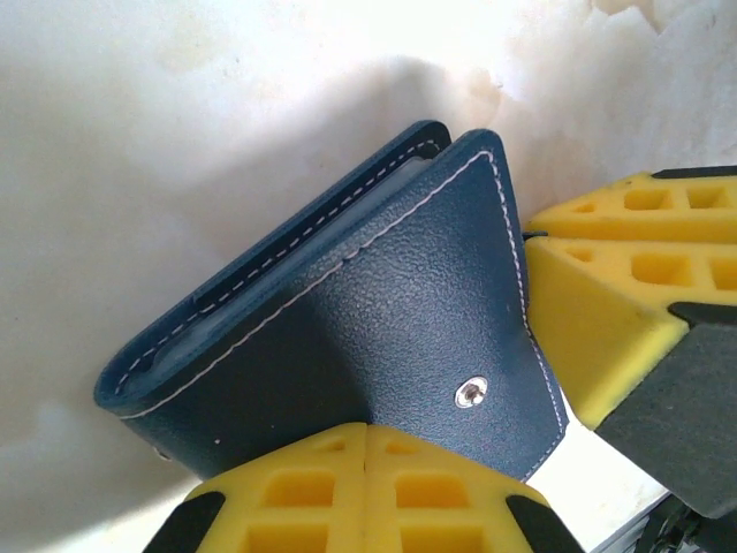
Find the distance between the pale snap button at (x=469, y=393) and the camera.
Options: 58 millimetres | 326 millimetres | 103 millimetres | 183 millimetres
-> 103 millimetres
Work out how far the spot at pixel (x=630, y=54) is from the camera's viewpoint.
Options: 85 millimetres | 121 millimetres
-> 121 millimetres
Give me the range from the camera to the spot at pixel (x=498, y=506).
Options: 40 millimetres | 61 millimetres
-> 61 millimetres
dist the spot at pixel (x=69, y=122) to the pale snap button at (x=469, y=393)?
Options: 89 millimetres | 50 millimetres
-> 89 millimetres
